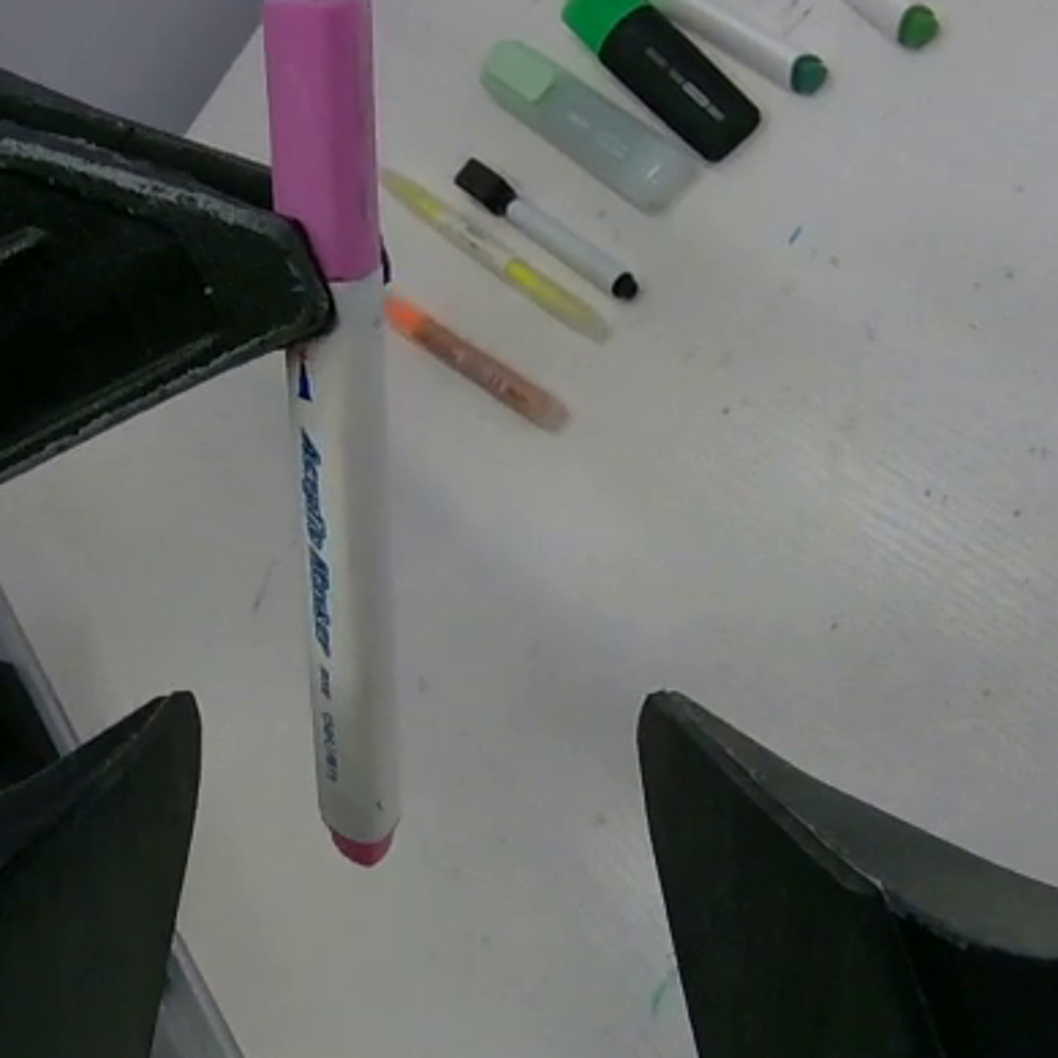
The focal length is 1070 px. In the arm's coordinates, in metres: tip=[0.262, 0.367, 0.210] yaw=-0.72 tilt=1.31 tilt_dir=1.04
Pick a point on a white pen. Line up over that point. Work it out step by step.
White pen: at (474, 178)
Spot straight below the gripper: (827, 820)
Error right in the picture ≈ -0.101 m
Error up in the picture ≈ 0.260 m
Picture right, in the arm's axes = (cos(yaw), sin(yaw)) = (cos(-0.72), sin(-0.72)) = (0.752, -0.659)
Picture up, in the arm's axes = (-sin(yaw), cos(yaw)) = (0.659, 0.752)
Move = error right × picture right + error up × picture up = -0.101 × (0.752, -0.659) + 0.260 × (0.659, 0.752) = (0.095, 0.262) m
Goal = tip + move = (0.262, 0.367) + (0.095, 0.262) = (0.357, 0.629) m
Distance to move = √(0.095² + 0.262²) = 0.279 m
Lined up already (within 0.02 m)? 0.279 ≥ 0.02, so no
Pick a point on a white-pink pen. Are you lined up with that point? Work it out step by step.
White-pink pen: at (316, 33)
Spot straight below the gripper: (827, 820)
Error right in the picture ≈ 0.028 m (as if seen from straight overhead; perspective puts the point's pixel left of the landing spot)
Error up in the picture ≈ 0.053 m
Picture right, in the arm's axes = (cos(yaw), sin(yaw)) = (cos(-0.72), sin(-0.72)) = (0.752, -0.659)
Picture up, in the arm's axes = (-sin(yaw), cos(yaw)) = (0.659, 0.752)
Move = error right × picture right + error up × picture up = 0.028 × (0.752, -0.659) + 0.053 × (0.659, 0.752) = (0.056, 0.021) m
Goal = tip + move = (0.262, 0.367) + (0.056, 0.021) = (0.318, 0.388) m
Distance to move = √(0.056² + 0.021²) = 0.060 m
Lined up (within 0.02 m)? 0.060 ≥ 0.02, so no
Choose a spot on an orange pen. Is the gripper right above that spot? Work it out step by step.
Orange pen: at (409, 319)
Spot straight below the gripper: (827, 820)
Error right in the picture ≈ -0.139 m
Error up in the picture ≈ 0.210 m
Picture right, in the arm's axes = (cos(yaw), sin(yaw)) = (cos(-0.72), sin(-0.72)) = (0.752, -0.659)
Picture up, in the arm's axes = (-sin(yaw), cos(yaw)) = (0.659, 0.752)
Move = error right × picture right + error up × picture up = -0.139 × (0.752, -0.659) + 0.210 × (0.659, 0.752) = (0.034, 0.250) m
Goal = tip + move = (0.262, 0.367) + (0.034, 0.250) = (0.296, 0.617) m
Distance to move = √(0.034² + 0.250²) = 0.252 m
Lined up (within 0.02 m)? 0.252 ≥ 0.02, so no
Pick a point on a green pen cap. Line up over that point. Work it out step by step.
Green pen cap: at (602, 1)
Spot straight below the gripper: (827, 820)
Error right in the picture ≈ -0.037 m
Error up in the picture ≈ 0.311 m
Picture right, in the arm's axes = (cos(yaw), sin(yaw)) = (cos(-0.72), sin(-0.72)) = (0.752, -0.659)
Picture up, in the arm's axes = (-sin(yaw), cos(yaw)) = (0.659, 0.752)
Move = error right × picture right + error up × picture up = -0.037 × (0.752, -0.659) + 0.311 × (0.659, 0.752) = (0.177, 0.258) m
Goal = tip + move = (0.262, 0.367) + (0.177, 0.258) = (0.439, 0.625) m
Distance to move = √(0.177² + 0.258²) = 0.313 m
Lined up already (within 0.02 m)? 0.313 ≥ 0.02, so no
